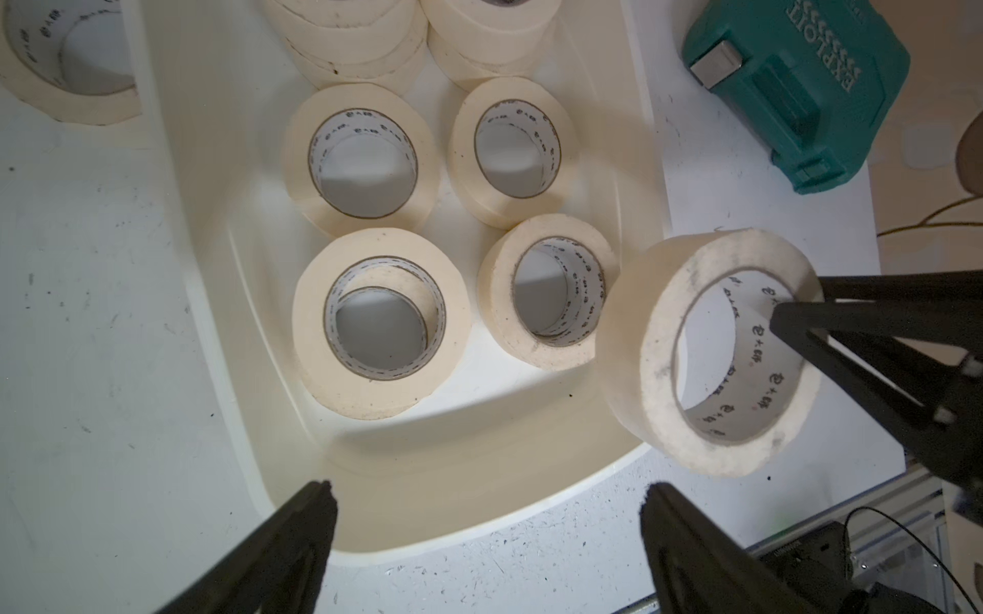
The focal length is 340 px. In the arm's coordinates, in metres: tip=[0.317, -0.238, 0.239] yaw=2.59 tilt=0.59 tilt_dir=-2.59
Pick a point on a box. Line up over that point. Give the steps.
Box: pixel (186, 239)
Where the gripper would land: (428, 393)
Error right in the picture ~ -0.134 m
Error up in the picture ~ 0.090 m
Picture right, in the arm's axes = (cos(yaw), sin(yaw)) = (cos(2.59), sin(2.59)) = (-0.852, 0.524)
Picture up, in the arm's axes = (-sin(yaw), cos(yaw)) = (-0.524, -0.852)
Move = error right * picture right + error up * picture up = -0.134 * (-0.852, 0.524) + 0.090 * (-0.524, -0.852) = (0.067, -0.147) m
Target = tip + move = (0.317, -0.238) + (0.067, -0.147) = (0.384, -0.385) m
Distance to move = sqrt(0.067**2 + (-0.147)**2) = 0.162 m
Already lined up (within 0.02 m)? 0.162 >= 0.02, so no
